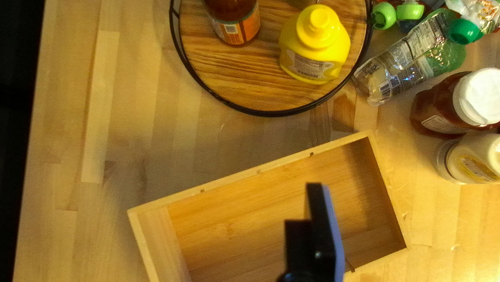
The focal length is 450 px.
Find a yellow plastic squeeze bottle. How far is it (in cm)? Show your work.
Pixel: (314, 40)
Edges: (281, 32), (347, 54)
Size in the image = √((347 − 281)² + (54 − 32)²) = 70 px
Actual size ≈ 6.9 cm
Distance from the camera = focal length × actual size / size in the image = 450 × 6.9 / 70 = 44.4 cm
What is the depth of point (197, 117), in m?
0.576
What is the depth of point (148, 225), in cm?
47.0
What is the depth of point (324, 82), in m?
0.537
